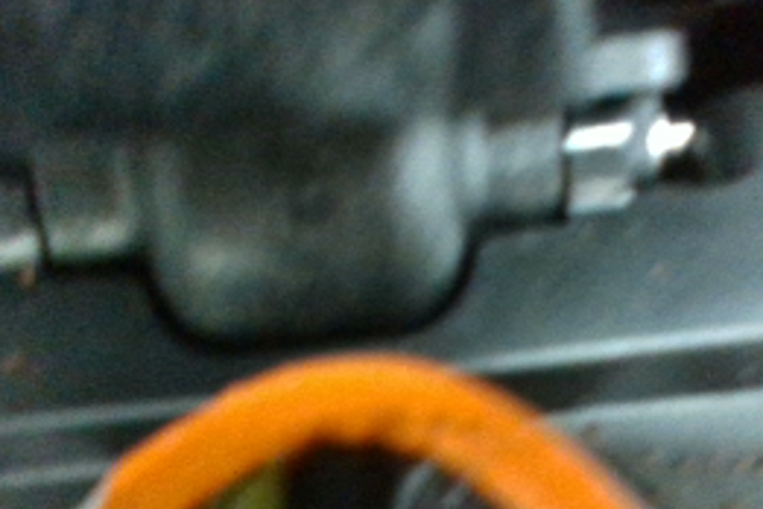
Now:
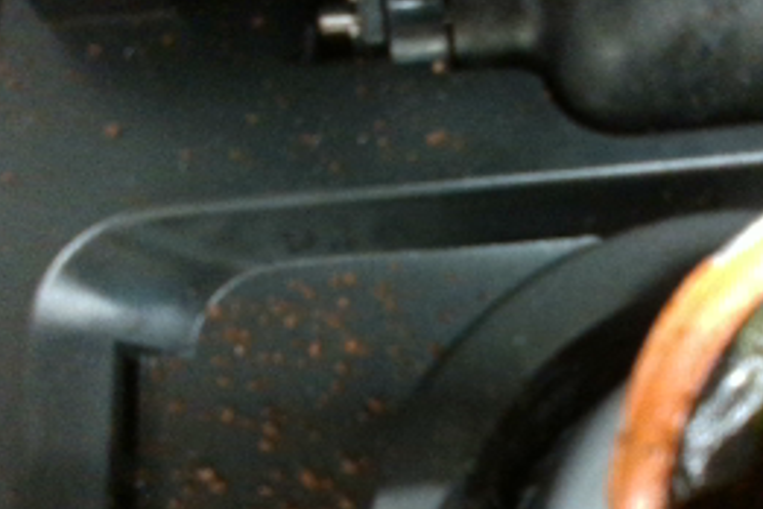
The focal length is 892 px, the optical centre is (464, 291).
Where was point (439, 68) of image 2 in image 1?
[27, 278]
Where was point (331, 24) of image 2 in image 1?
out of view
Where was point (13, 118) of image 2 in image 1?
out of view
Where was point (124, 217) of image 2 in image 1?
out of view
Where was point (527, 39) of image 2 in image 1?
[125, 246]
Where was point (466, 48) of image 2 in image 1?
[59, 255]
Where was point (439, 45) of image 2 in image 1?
[28, 252]
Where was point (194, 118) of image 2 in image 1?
out of view
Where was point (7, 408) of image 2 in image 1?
out of view
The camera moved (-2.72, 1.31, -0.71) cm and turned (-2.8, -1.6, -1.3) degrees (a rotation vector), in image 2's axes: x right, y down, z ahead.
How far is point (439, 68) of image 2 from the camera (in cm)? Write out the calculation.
Match in image 1: (27, 278)
Lens distortion: small
Without the rotation = (27, 278) rotated by (2.8, 1.6, 1.3) degrees = (57, 225)
Disparity in x = 57 - 439 = -382 px
Pixels from centre = 57 - 464 = -407 px
Depth = (focal length * move right - pixels from centre * move ahead) / disparity = (892 * (-2.72) - (-407) * (-0.71)) / (-382) = (-2426.24 - 288.97) / (-382) = -2715.21 / (-382) = 7.1 cm
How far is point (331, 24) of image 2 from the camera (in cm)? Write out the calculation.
Match in image 1: out of view, so can't triangulate
Depth ≈ 7.5 cm
